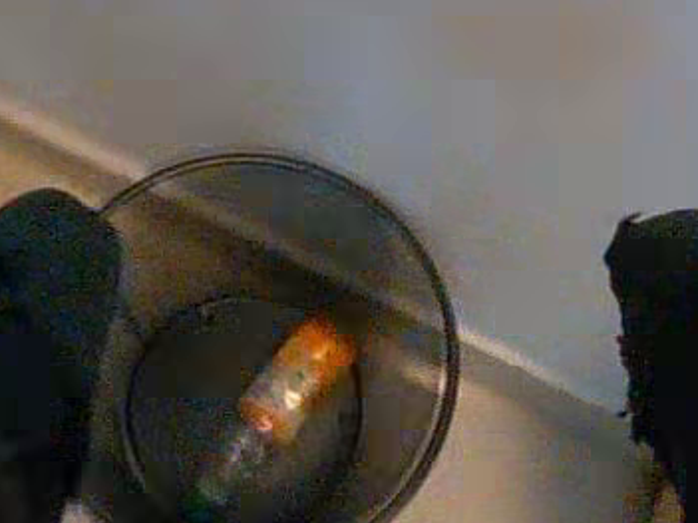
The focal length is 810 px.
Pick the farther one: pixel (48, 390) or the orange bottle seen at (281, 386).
the orange bottle seen at (281, 386)
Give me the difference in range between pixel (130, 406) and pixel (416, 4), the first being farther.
367 mm
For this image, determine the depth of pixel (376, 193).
493 mm
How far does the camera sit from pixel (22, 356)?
72 mm
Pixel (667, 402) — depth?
91 mm
